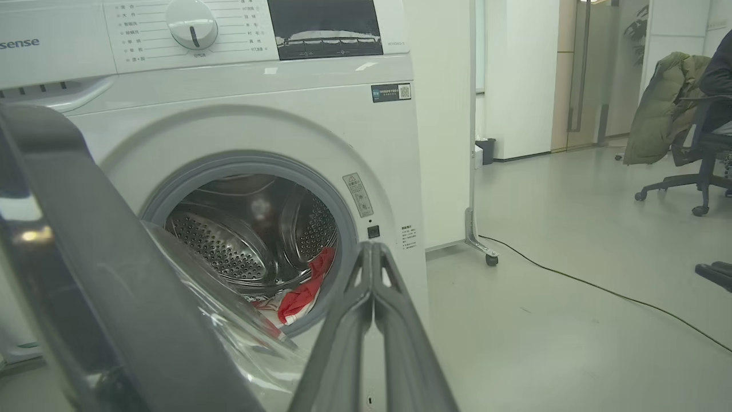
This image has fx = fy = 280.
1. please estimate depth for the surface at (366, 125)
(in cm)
Roughly 40.9 cm from the viewpoint.
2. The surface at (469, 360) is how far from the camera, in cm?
Estimated at 79.4 cm.
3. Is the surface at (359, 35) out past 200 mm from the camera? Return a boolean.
true
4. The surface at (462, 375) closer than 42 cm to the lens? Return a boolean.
false
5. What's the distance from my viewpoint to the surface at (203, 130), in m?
0.330 m or so.
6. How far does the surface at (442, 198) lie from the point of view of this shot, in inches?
It's about 45.4 in away.
